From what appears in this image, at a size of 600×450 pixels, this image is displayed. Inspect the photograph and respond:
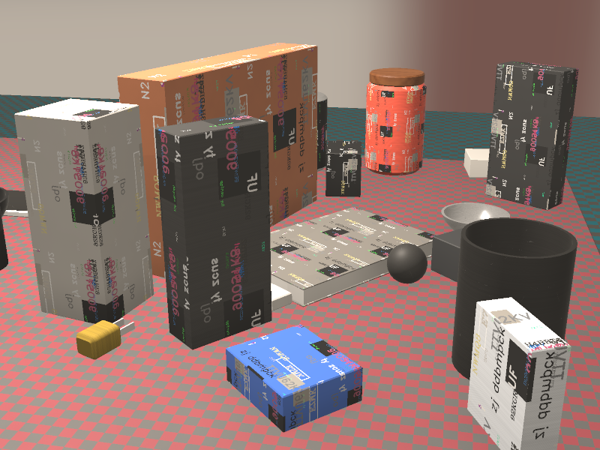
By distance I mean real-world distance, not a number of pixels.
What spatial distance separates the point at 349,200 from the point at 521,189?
22.2 centimetres

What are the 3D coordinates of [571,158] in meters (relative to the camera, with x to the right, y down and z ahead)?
(1.451, -0.354, 3.996)

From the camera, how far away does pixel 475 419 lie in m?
0.529

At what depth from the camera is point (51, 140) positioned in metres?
0.616

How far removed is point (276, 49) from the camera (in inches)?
34.78

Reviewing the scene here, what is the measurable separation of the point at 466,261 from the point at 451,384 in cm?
9.6

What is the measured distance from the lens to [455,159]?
13.094ft

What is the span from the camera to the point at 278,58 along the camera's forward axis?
0.842 metres

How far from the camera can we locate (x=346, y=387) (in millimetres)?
537

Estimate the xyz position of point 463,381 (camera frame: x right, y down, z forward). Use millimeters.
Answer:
(125, 120, 576)

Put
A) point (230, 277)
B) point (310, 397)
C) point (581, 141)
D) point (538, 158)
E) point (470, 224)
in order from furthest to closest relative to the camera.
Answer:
point (581, 141), point (538, 158), point (230, 277), point (470, 224), point (310, 397)

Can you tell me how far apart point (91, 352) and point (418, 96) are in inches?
24.74

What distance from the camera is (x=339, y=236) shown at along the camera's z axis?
81.3 cm

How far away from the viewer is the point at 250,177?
2.001ft

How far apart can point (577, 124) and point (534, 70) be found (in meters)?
4.130

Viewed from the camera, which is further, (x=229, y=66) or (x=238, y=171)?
(x=229, y=66)

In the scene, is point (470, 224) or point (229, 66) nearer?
point (470, 224)
